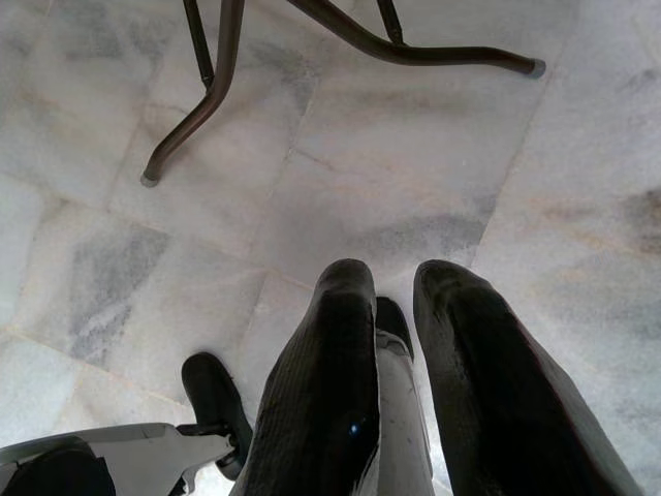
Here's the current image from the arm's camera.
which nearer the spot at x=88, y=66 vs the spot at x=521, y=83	the spot at x=521, y=83
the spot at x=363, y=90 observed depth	0.674m
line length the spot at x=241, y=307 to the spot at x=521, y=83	0.559m
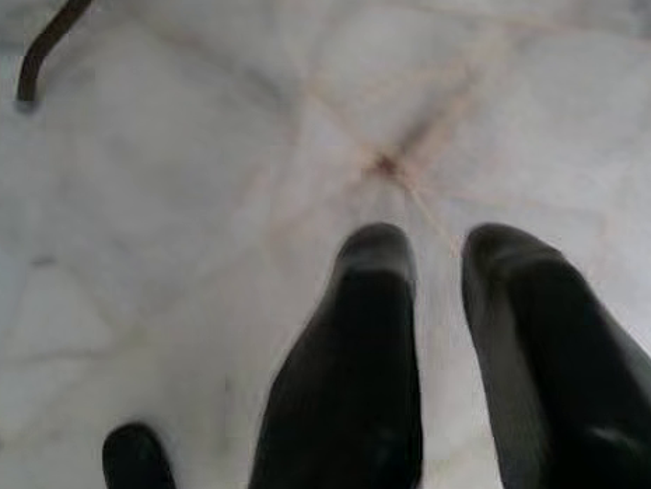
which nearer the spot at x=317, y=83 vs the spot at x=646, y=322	the spot at x=646, y=322
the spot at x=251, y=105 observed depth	0.766m
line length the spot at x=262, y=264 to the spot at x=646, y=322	0.447m
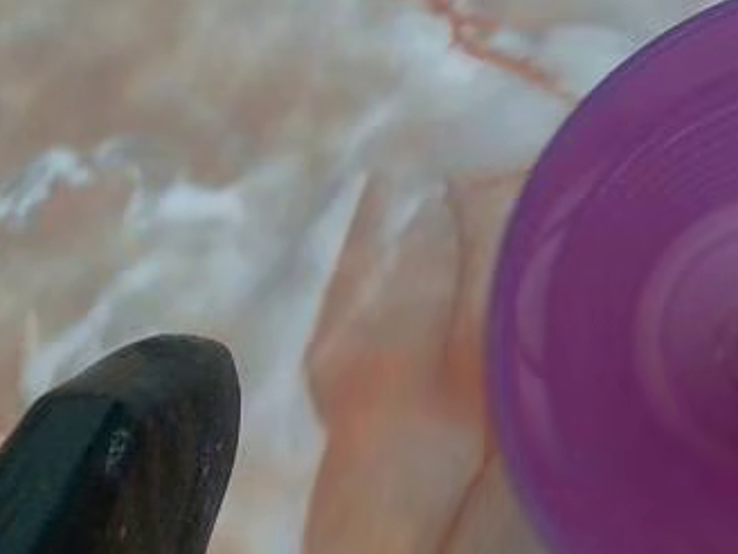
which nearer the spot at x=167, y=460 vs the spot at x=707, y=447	the spot at x=167, y=460
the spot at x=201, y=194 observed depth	0.260m
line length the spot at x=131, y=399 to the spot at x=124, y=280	0.186m
